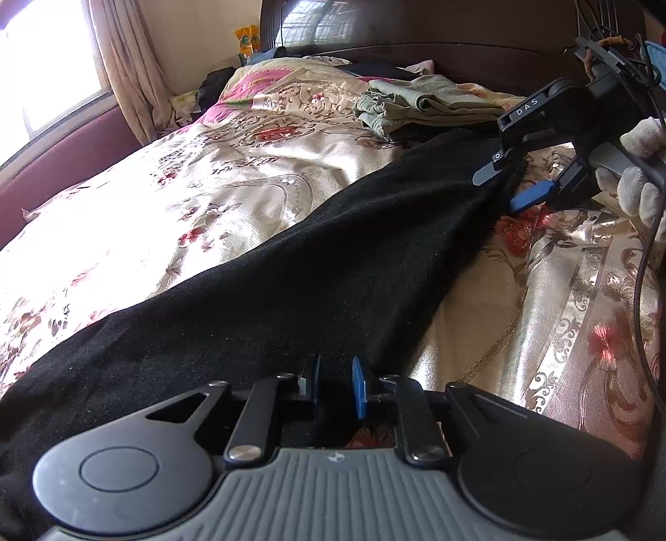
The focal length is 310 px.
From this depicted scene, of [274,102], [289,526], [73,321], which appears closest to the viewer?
[289,526]

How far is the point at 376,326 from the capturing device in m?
0.17

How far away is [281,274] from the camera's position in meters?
0.20

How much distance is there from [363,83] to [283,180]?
439 mm

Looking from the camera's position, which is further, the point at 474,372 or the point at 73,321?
the point at 73,321

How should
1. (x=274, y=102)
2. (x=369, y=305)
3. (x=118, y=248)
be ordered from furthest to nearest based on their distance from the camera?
1. (x=274, y=102)
2. (x=118, y=248)
3. (x=369, y=305)

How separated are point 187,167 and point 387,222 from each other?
1.750 feet

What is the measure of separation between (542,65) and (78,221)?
1163 mm

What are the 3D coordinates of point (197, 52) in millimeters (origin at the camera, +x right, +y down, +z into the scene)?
(-947, -1633, 1511)

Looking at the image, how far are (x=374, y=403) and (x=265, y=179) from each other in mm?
399

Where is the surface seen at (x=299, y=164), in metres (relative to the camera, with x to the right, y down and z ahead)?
(-0.054, -0.193, 0.452)

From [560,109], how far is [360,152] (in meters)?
0.30

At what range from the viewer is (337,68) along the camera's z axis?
0.75m

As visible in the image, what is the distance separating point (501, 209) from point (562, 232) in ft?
0.29

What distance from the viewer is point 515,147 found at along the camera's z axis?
19.4cm

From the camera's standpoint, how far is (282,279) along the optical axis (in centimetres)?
19.9

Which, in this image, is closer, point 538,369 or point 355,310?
point 538,369

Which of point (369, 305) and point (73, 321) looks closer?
point (369, 305)

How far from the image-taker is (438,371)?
164mm

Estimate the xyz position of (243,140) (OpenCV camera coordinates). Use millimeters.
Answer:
(-208, -338, 627)

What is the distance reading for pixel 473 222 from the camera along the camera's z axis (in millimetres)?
246

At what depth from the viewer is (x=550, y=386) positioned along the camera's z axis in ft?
0.40

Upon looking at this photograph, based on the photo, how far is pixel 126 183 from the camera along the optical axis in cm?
61.8
